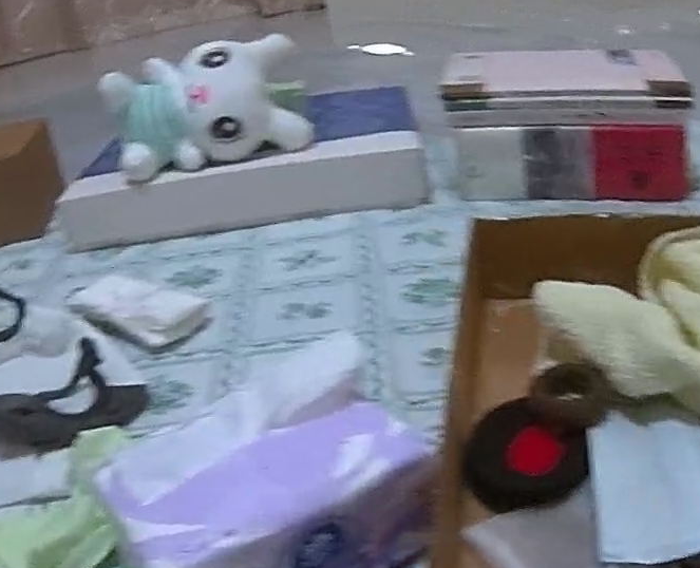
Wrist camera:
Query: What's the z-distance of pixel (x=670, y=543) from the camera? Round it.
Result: About 29cm.
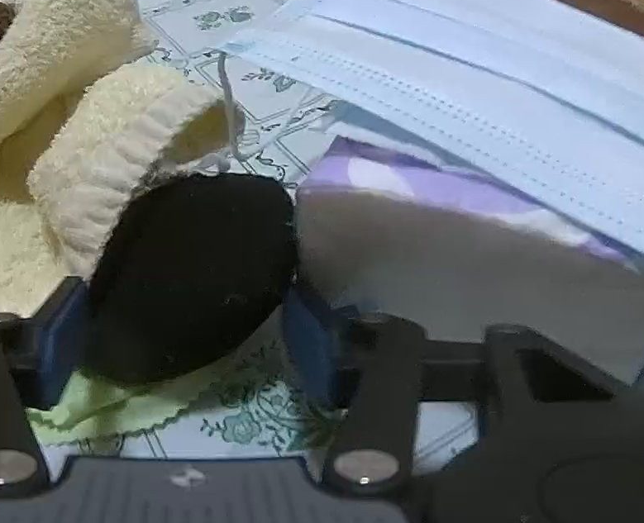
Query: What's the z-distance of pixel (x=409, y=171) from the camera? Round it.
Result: About 14cm.
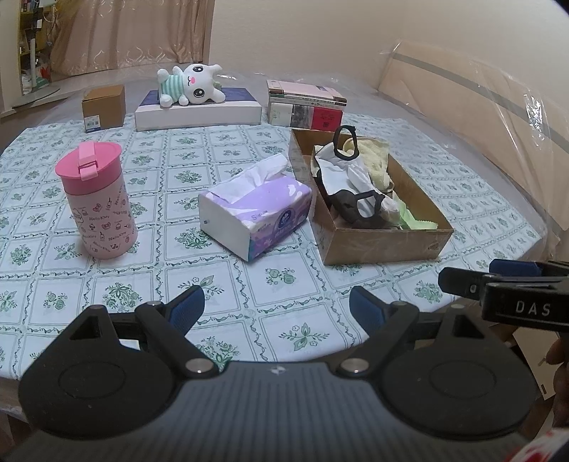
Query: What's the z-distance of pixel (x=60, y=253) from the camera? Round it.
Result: About 29cm.
